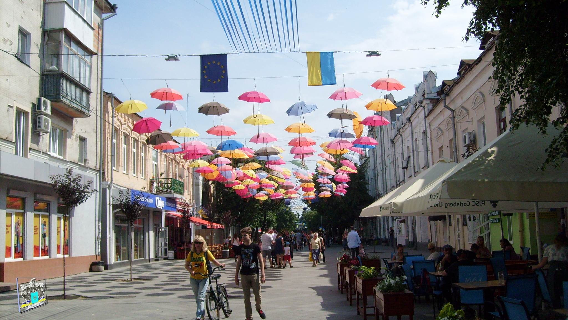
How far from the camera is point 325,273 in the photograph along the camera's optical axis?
20.6 metres

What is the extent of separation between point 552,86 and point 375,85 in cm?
998

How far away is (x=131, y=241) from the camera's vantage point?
22.2m

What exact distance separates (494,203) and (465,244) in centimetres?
1424

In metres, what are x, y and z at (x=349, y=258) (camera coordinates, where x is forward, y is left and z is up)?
(13.33, -1.76, -2.65)

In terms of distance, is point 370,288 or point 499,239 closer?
point 370,288

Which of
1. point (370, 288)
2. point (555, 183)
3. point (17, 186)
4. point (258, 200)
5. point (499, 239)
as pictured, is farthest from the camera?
point (258, 200)

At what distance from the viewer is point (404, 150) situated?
1465 inches

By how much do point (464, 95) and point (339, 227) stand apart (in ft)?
124

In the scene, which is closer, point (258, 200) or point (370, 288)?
point (370, 288)

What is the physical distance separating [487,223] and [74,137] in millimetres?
18138

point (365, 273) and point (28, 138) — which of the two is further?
point (28, 138)

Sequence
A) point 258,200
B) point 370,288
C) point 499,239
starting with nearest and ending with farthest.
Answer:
point 370,288
point 499,239
point 258,200

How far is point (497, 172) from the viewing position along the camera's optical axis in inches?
278

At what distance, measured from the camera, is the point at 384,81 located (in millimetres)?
16406

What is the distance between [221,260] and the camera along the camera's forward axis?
32375 millimetres

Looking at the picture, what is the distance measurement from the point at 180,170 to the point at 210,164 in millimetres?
15321

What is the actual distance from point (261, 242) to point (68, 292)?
11.1m

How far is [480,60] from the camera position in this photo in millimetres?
19109

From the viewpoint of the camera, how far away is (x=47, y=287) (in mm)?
15375

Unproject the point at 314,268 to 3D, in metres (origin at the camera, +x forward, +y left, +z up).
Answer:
(24.06, -1.50, -5.25)

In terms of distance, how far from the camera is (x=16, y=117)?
55.7 ft

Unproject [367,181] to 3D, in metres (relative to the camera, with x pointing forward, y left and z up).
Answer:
(62.72, -10.59, -2.76)
